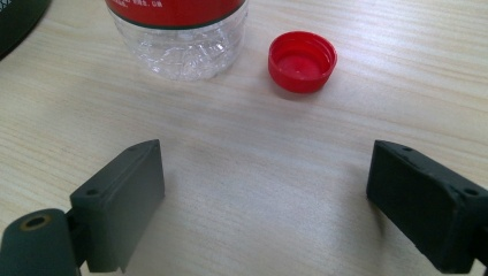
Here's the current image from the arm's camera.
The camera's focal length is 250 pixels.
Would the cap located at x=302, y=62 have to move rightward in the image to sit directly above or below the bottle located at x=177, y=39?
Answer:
no
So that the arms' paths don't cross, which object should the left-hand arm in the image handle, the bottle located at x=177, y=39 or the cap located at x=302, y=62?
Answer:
the bottle
